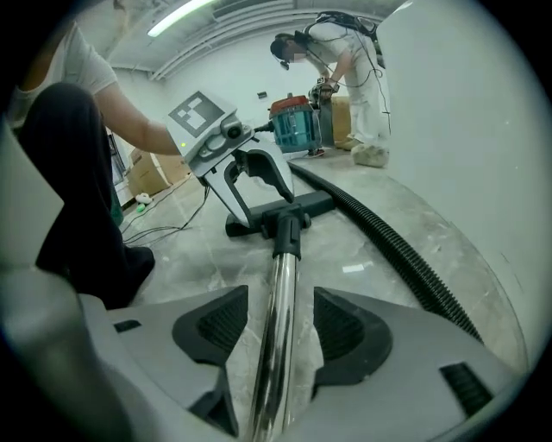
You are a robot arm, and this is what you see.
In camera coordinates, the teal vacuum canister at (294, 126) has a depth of 71cm.
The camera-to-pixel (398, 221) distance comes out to 22cm.
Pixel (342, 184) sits 40cm from the camera.
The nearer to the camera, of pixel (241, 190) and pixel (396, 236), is pixel (396, 236).
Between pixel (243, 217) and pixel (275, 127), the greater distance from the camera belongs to pixel (275, 127).
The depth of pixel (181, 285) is 19cm.
